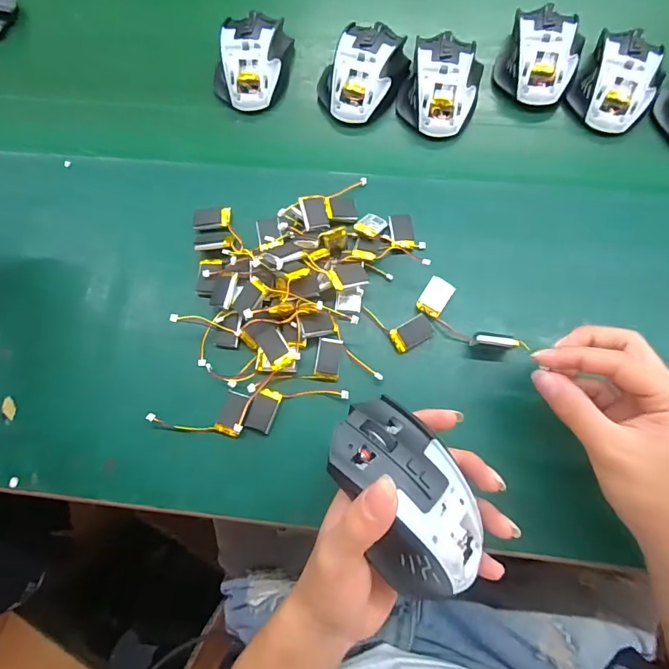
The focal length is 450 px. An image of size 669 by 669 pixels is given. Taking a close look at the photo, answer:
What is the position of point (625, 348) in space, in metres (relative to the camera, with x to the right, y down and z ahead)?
(0.190, 0.009, 0.295)

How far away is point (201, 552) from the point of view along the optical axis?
0.618 m

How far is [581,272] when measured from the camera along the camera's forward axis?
378mm

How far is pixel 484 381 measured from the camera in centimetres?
36.0

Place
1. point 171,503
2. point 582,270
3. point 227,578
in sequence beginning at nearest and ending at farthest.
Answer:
1. point 171,503
2. point 582,270
3. point 227,578

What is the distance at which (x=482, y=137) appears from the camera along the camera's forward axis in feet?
1.401

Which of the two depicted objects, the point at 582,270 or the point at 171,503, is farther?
the point at 582,270

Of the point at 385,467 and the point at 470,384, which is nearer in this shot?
the point at 385,467

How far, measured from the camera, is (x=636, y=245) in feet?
1.251

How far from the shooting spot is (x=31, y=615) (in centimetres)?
78.3

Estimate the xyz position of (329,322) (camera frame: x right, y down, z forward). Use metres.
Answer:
(-0.005, -0.010, 0.360)

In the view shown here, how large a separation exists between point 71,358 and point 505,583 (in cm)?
43.8

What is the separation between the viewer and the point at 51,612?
810 millimetres

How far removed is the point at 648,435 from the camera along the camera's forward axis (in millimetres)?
256

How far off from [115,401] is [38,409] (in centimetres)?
6.7

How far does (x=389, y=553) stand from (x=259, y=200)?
312 millimetres

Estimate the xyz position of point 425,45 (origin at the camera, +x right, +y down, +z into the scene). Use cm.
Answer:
(8.8, -28.2, 42.1)

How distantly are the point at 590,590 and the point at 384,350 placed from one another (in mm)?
333

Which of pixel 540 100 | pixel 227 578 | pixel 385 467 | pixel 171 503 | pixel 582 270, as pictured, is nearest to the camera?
pixel 385 467

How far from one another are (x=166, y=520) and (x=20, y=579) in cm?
16.0

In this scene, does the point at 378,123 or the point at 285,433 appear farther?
the point at 378,123

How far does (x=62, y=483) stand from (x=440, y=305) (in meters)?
0.327

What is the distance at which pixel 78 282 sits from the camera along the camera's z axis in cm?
39.2
